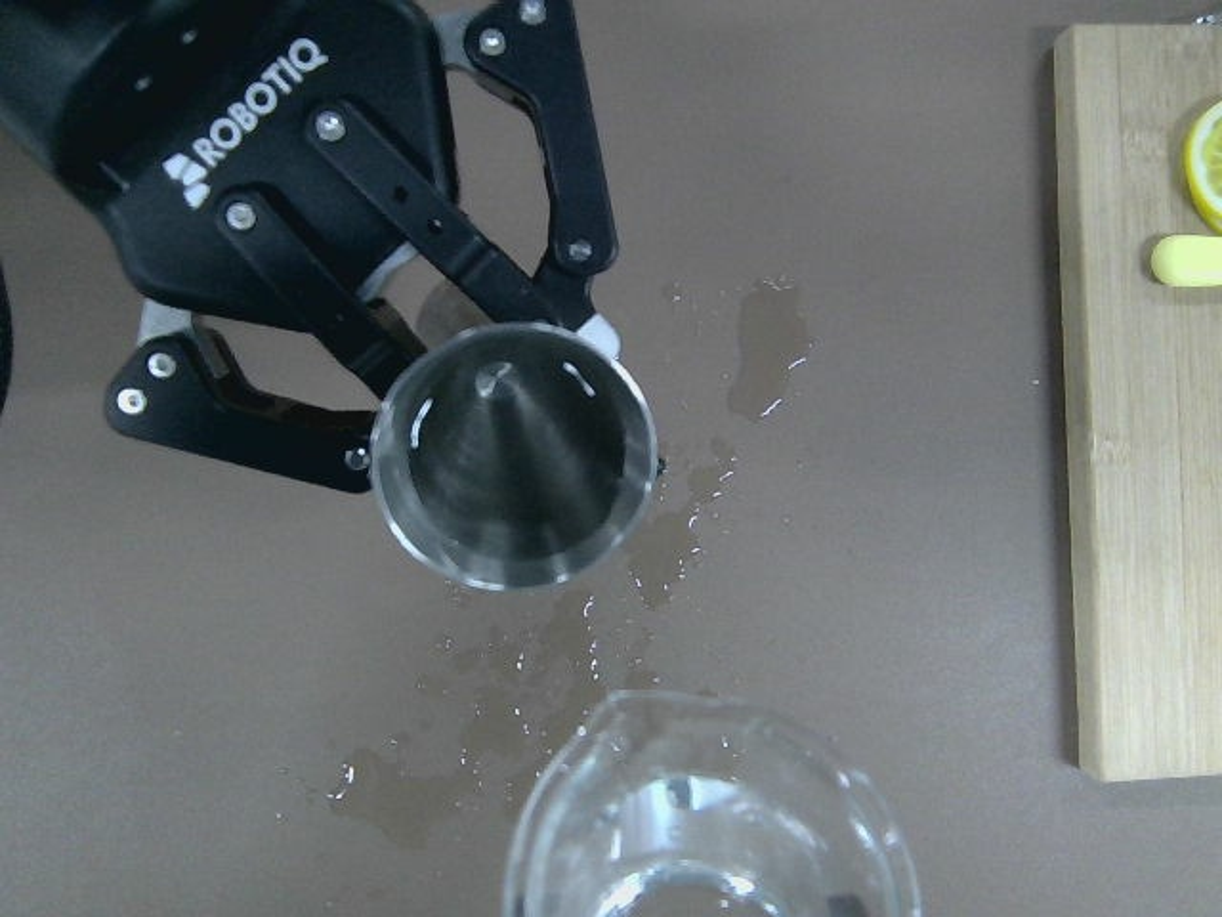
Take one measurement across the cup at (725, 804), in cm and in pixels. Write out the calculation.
True span ≈ 15.8 cm
Endpoints: (527, 804), (884, 804)
Span in the image = 884 - 527 = 357 px
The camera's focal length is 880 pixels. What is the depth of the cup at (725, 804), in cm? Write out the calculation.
Distance = focal length * true span / span in the image = 880 * 15.8 / 357 = 38.9 cm
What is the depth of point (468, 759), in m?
0.381
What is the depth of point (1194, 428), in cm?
38.3
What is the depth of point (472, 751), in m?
0.381
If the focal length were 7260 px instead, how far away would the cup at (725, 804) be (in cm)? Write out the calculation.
Distance = focal length * true span / span in the image = 7260 * 15.8 / 357 = 321.3 cm
